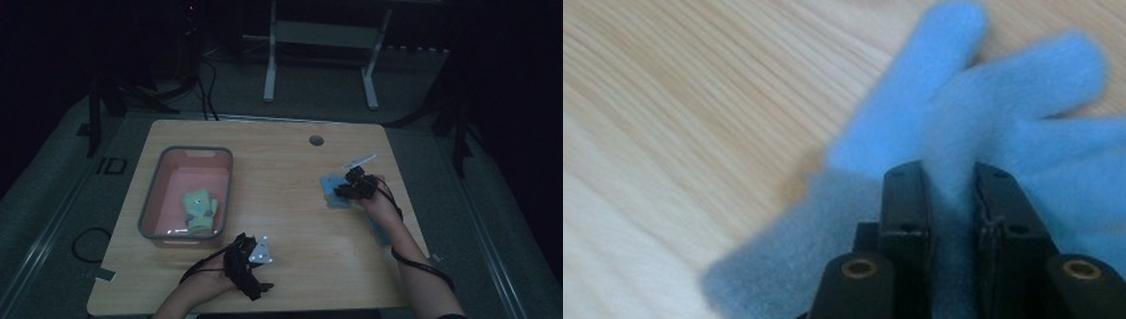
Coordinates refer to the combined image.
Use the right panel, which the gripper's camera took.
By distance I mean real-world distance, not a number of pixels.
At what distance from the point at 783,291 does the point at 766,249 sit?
0.011 m

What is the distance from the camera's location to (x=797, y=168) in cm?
12.6

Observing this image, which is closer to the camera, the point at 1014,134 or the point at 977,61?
the point at 1014,134

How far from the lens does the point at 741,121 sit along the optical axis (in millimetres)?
134

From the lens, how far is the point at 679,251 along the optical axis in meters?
0.124

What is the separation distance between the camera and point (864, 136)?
101 millimetres

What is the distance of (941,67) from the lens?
10.5 cm

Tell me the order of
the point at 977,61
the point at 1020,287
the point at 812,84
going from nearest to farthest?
the point at 1020,287 → the point at 977,61 → the point at 812,84

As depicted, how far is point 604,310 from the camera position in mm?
121

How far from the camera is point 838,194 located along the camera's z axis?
0.095 metres

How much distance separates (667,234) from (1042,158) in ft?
0.326

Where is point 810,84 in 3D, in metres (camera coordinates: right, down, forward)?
(-0.010, -0.022, 0.135)

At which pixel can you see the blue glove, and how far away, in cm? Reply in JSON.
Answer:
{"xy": [1040, 132], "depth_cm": 9.2}

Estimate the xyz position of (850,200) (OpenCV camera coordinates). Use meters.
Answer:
(0.002, 0.009, 0.094)

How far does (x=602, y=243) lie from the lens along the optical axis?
12.8 centimetres

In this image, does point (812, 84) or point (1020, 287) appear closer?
point (1020, 287)

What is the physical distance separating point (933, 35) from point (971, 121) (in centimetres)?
3.1

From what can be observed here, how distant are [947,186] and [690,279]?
7.3 cm
